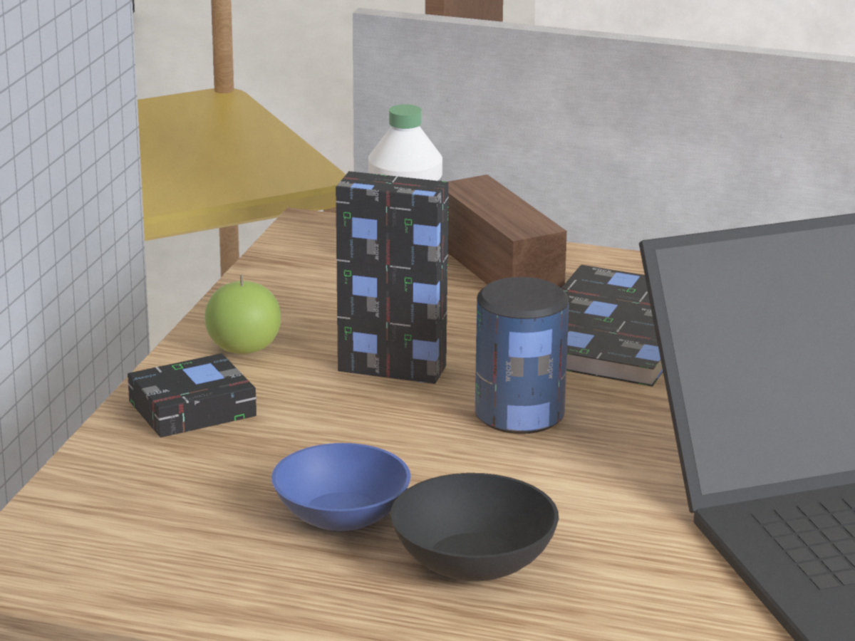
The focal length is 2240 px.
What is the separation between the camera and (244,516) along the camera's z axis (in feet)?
5.545

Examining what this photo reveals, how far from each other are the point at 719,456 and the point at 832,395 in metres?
0.108

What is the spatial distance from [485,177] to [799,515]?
0.600 metres

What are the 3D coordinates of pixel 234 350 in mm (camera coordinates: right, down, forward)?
(-166, 26, 1923)

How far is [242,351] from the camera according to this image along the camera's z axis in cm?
192.3

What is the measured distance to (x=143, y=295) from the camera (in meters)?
2.340

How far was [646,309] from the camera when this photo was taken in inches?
78.31

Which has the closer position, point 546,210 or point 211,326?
point 211,326

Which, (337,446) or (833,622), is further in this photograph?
(337,446)

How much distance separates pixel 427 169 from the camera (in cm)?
204.6

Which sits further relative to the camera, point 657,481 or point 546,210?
point 546,210

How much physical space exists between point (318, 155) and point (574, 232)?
22.61 inches

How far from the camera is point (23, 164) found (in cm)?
202.7

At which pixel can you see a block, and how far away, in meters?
(502, 233), 2.028 meters

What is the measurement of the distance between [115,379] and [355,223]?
539 millimetres

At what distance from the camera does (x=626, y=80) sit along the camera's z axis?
7.690ft

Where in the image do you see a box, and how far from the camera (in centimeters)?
(392, 276), 185.9 centimeters

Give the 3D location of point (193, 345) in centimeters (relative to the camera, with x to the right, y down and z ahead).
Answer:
(-20.5, 2.2, 195.6)

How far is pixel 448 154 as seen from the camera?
8.001 feet
